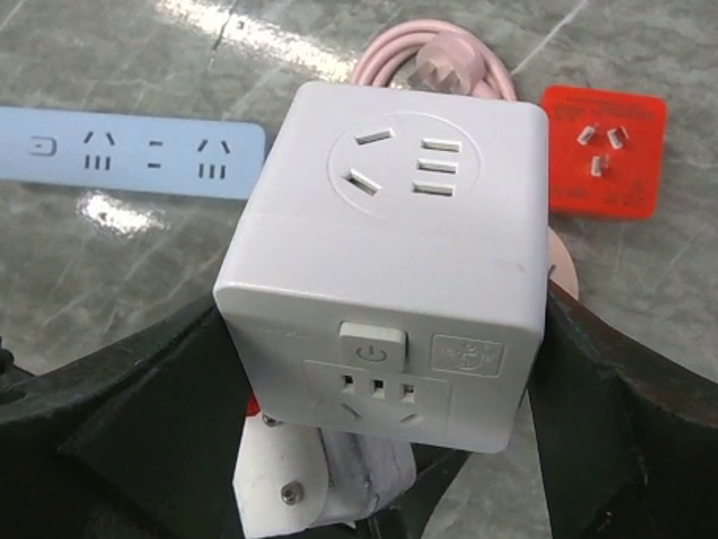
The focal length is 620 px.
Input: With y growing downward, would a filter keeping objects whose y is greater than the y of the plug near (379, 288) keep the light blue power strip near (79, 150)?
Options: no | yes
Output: no
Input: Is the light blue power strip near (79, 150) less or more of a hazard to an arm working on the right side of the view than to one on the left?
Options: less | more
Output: less
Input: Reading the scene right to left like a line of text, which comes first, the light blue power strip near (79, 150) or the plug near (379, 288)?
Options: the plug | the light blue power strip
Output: the plug
